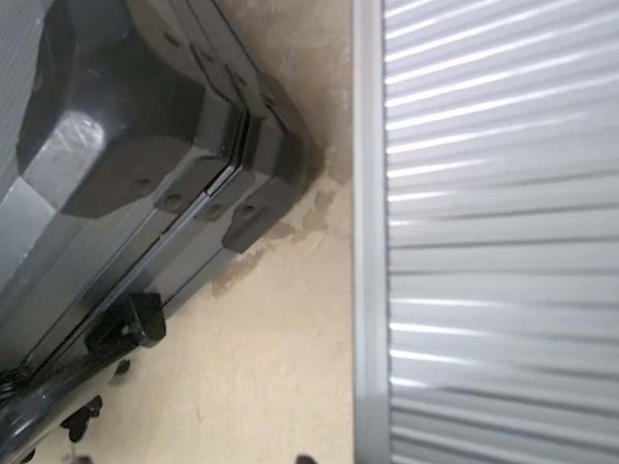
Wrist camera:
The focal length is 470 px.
The surface at (386, 371) and the surface at (316, 127) sit about 0.114 m from each other.
Subtracting the depth of the surface at (379, 23) from that of the surface at (237, 104) gives 0.023 m.
In this image, the depth of the surface at (386, 371) is roughly 0.109 m.
Of the pair the surface at (163, 227) and the surface at (585, 92), the one farther out is the surface at (163, 227).
From the lens, the surface at (316, 127) is about 0.200 m away.
